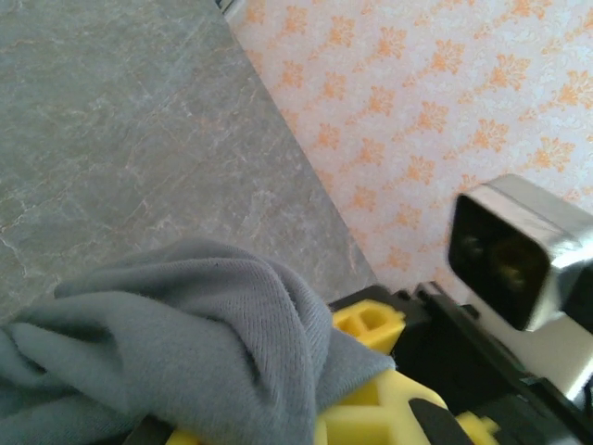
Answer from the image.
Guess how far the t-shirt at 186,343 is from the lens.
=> 7.0 cm
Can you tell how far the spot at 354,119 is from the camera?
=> 68.8 cm
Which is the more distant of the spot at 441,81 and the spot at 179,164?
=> The spot at 441,81
